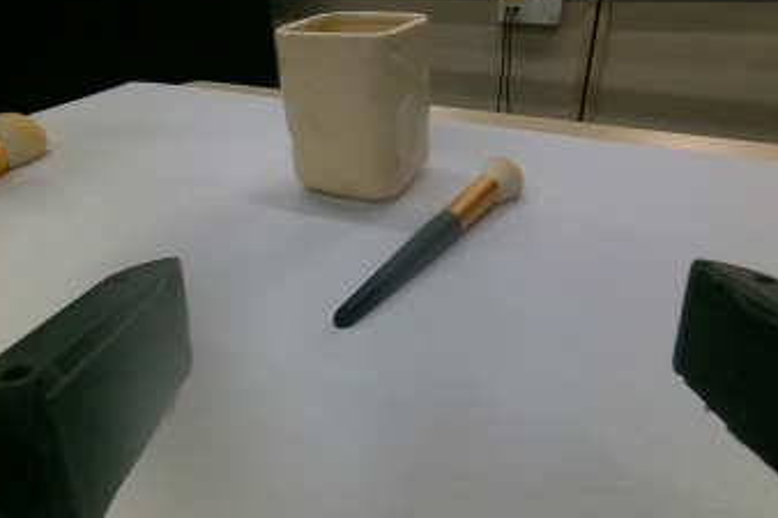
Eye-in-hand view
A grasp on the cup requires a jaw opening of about 95 millimetres.
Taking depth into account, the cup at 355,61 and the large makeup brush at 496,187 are 116 millimetres apart.
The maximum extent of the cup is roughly 135 millimetres.
